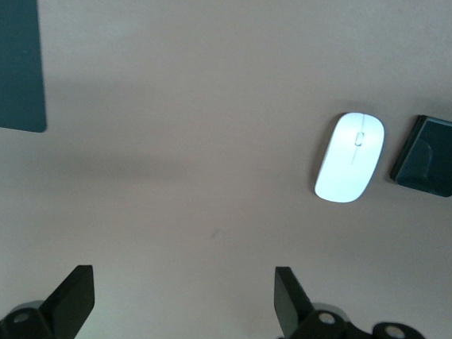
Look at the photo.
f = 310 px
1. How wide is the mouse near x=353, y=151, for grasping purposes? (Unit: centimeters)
Roughly 5.9 cm.
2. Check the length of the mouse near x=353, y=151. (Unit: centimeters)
I'd guess 11.0 cm.
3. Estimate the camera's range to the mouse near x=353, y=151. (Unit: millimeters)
347 mm from the camera.
